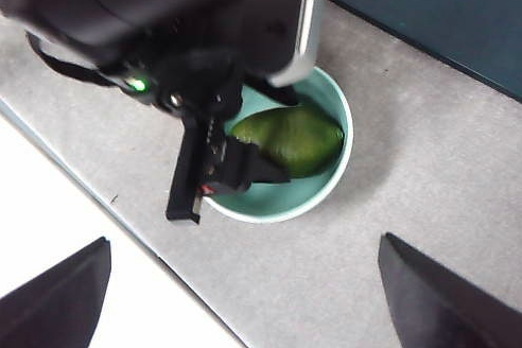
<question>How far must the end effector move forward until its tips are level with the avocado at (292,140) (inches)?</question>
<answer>7.7</answer>
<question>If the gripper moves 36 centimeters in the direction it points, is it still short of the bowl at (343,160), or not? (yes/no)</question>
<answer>no</answer>
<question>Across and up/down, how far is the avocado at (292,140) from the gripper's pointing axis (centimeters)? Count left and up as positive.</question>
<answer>[-3.2, -4.8]</answer>
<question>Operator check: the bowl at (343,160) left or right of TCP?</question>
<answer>right</answer>
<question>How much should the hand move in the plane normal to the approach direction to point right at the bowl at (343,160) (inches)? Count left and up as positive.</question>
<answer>[-2.5, -2.2]</answer>
